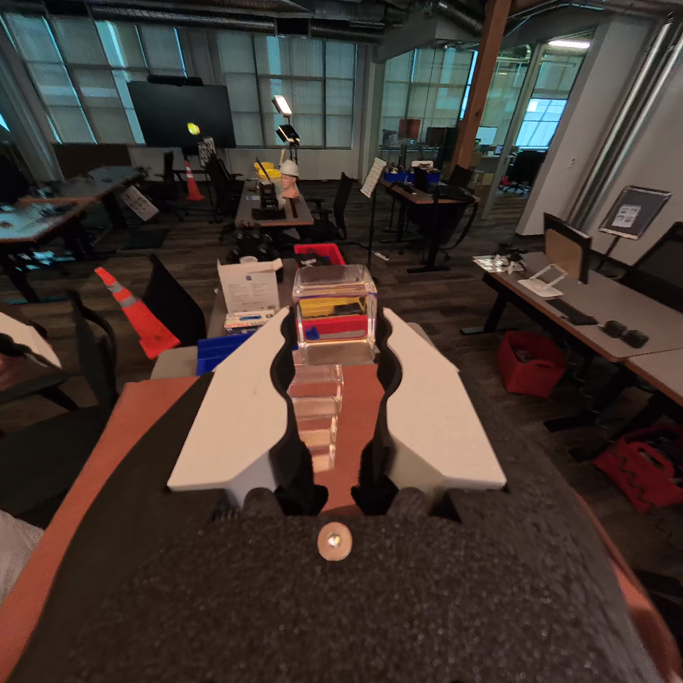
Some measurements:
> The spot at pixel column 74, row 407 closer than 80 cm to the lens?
No
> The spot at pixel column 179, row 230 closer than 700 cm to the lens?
Yes
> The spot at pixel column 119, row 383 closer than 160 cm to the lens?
No
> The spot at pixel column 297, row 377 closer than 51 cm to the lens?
Yes
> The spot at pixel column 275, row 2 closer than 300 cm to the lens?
No
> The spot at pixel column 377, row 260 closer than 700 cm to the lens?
Yes
